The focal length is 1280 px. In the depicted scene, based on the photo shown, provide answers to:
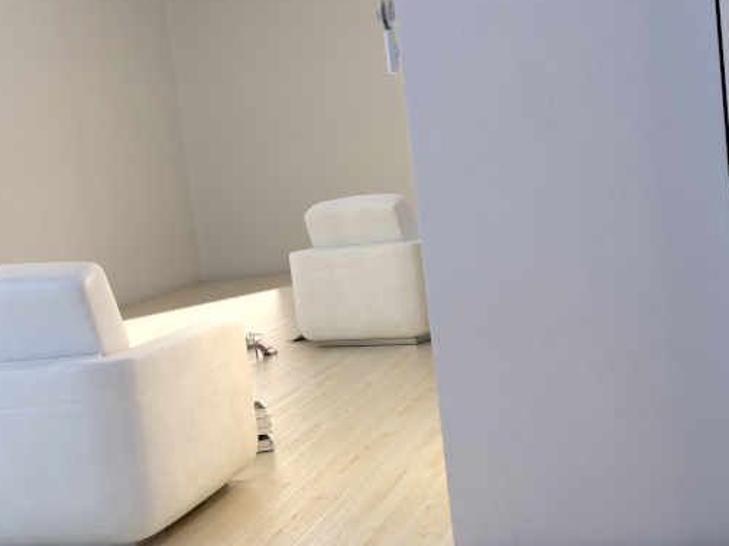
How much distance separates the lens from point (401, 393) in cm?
571

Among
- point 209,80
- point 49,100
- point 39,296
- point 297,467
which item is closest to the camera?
point 39,296

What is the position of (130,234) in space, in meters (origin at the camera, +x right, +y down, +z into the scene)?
(-2.32, -0.38, 12.64)

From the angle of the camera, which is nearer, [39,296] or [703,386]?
[703,386]

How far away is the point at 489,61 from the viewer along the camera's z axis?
10.2 ft

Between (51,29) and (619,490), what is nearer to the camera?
(619,490)

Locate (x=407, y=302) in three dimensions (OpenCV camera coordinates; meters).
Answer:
(0.23, 0.17, 7.11)

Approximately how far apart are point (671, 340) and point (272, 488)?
1593 millimetres

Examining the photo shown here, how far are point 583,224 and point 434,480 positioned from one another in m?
1.27

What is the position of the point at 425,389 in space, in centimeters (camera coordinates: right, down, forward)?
(27, 52, 575)

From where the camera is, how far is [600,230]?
3.09 m

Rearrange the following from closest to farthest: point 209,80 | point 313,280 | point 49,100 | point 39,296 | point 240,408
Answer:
point 39,296 → point 240,408 → point 313,280 → point 49,100 → point 209,80

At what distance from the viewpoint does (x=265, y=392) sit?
6.17 metres

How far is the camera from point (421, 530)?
350cm

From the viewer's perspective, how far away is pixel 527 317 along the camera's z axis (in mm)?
3148

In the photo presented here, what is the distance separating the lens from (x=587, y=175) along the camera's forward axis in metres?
3.08

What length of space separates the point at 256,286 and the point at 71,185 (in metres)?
2.23

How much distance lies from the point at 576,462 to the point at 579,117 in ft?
2.71

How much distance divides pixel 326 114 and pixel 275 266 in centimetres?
174

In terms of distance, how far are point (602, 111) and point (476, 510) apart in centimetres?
102

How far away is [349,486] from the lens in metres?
4.10

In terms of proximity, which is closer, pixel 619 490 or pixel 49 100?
pixel 619 490

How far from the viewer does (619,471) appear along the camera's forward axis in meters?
3.13
